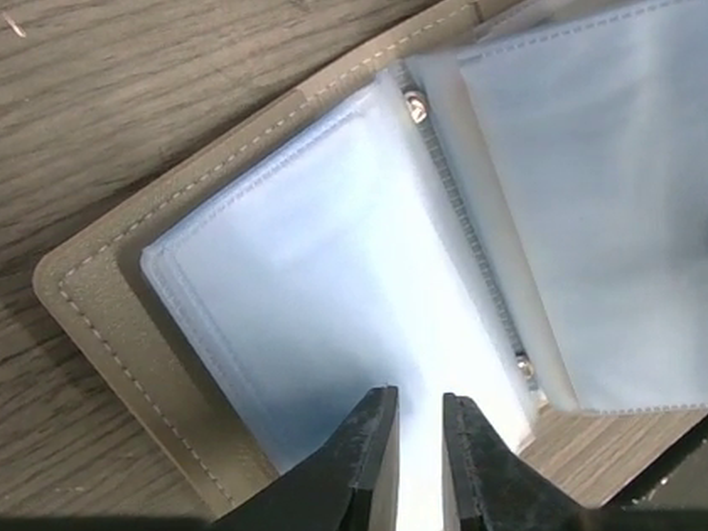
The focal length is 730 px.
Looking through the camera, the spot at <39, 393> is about 0.130 metres away.
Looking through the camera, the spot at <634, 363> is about 0.160 metres away.
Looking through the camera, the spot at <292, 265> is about 0.135 metres away.
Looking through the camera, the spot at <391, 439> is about 0.129 metres away.
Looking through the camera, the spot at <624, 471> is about 0.222 metres away.
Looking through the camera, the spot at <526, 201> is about 0.150 metres away.
